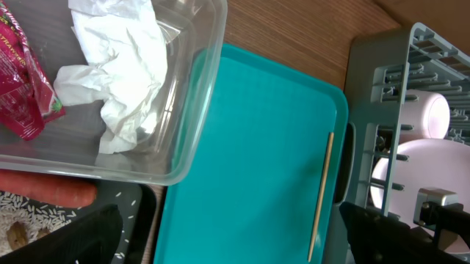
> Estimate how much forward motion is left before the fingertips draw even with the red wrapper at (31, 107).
0.132 m.
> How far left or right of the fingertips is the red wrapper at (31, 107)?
0.185 m left.
